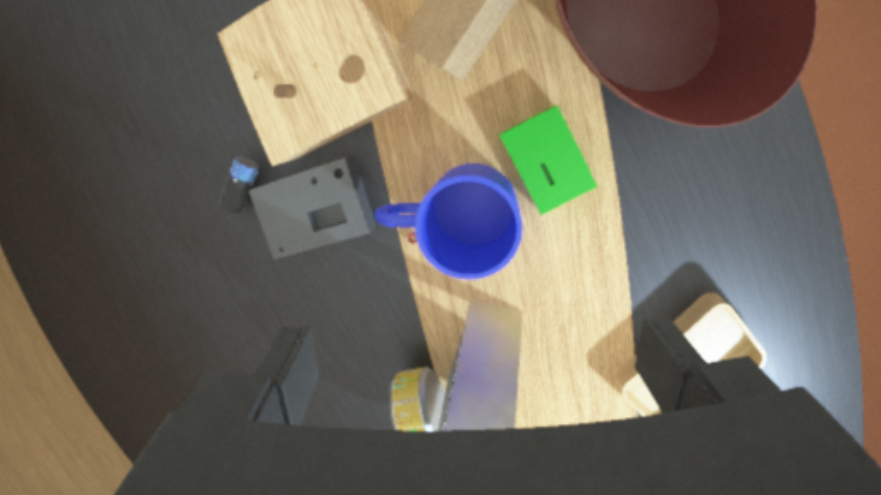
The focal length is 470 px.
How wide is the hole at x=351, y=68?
0.024 metres
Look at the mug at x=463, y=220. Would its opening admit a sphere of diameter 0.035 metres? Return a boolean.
True
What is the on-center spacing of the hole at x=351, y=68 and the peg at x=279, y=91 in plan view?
0.055 metres
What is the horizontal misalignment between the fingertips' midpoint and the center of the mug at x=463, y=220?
0.026 metres
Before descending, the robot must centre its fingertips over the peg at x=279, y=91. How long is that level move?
0.185 metres
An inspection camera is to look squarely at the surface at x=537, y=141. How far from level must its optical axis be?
90 deg
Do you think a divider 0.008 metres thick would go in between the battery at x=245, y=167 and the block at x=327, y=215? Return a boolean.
False
